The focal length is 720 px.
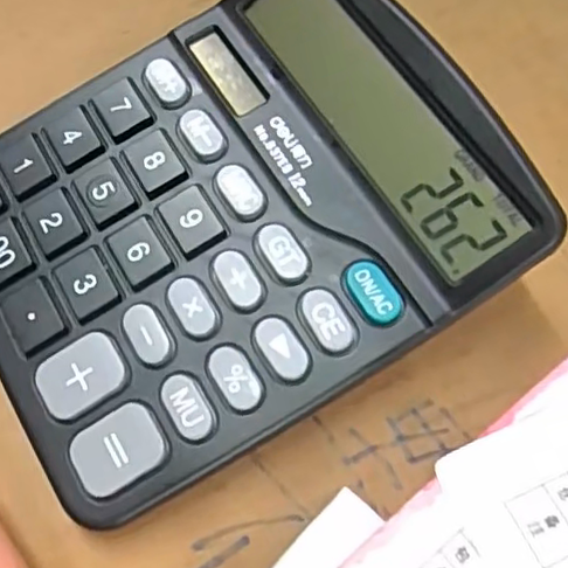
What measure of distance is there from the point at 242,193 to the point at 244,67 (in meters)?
0.04

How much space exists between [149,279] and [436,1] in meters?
0.15

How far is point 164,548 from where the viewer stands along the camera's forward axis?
19.4 cm

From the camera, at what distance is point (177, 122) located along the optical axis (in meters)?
0.21

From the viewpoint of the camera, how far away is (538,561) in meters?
0.19

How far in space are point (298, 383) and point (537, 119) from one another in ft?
0.42

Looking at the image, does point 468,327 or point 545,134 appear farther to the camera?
point 545,134

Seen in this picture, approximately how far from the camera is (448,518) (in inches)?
7.47

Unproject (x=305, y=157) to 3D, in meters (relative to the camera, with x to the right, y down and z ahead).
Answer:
(0.006, -0.036, 0.204)

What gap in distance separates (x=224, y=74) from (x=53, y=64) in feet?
0.23

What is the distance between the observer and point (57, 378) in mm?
188

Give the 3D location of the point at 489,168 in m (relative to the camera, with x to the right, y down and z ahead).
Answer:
(0.051, -0.030, 0.191)

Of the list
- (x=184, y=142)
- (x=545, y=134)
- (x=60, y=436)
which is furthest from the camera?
(x=545, y=134)

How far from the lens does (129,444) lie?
0.18m

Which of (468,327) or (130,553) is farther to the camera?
(468,327)

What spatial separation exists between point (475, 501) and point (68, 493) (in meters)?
0.10

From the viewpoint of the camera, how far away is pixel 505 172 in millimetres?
188

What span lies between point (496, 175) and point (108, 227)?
0.10 metres

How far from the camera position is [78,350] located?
19.0 cm

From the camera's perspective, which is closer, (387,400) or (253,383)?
(253,383)

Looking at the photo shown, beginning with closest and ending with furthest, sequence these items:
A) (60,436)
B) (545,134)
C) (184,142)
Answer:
(60,436)
(184,142)
(545,134)

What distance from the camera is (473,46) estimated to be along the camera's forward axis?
257 mm

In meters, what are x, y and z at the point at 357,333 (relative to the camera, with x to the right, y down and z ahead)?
(0.018, 0.012, 0.191)
